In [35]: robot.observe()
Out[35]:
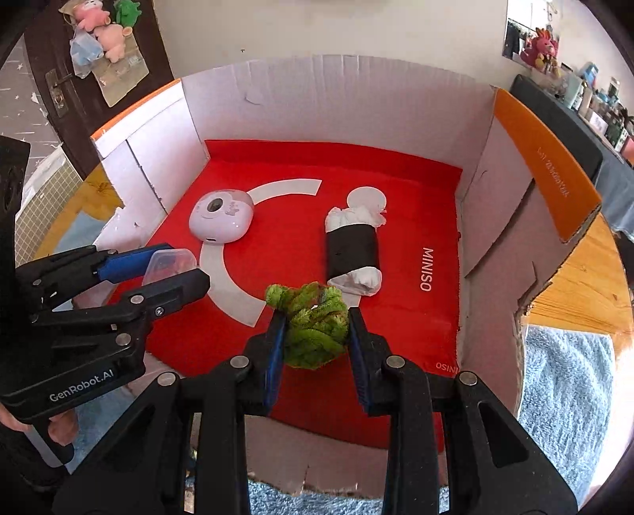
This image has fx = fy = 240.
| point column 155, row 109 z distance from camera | 15.6 cm. |
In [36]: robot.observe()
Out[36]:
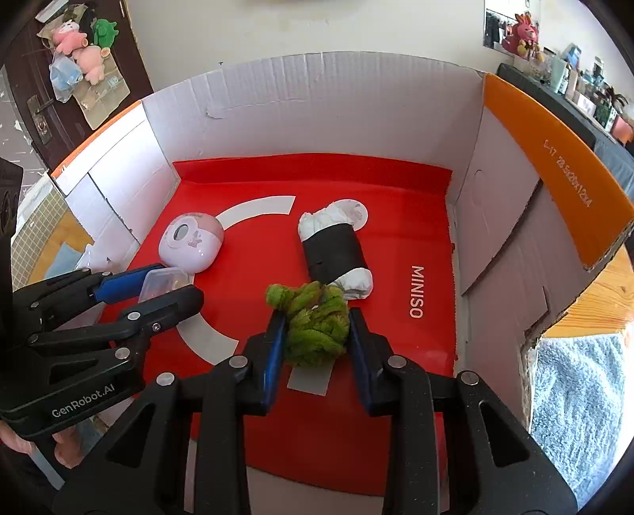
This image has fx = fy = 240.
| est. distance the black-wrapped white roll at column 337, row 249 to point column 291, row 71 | 12.3 cm. |
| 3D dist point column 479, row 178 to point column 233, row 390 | 16.8 cm. |
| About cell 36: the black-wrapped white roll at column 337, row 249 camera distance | 13.7 cm. |
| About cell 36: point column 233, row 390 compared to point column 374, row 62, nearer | Point column 233, row 390. |
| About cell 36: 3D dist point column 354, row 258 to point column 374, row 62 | 12.2 cm. |
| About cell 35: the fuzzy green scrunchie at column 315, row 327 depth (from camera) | 10.1 cm. |
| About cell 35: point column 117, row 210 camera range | 15.4 cm. |
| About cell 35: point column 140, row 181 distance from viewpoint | 17.1 cm. |
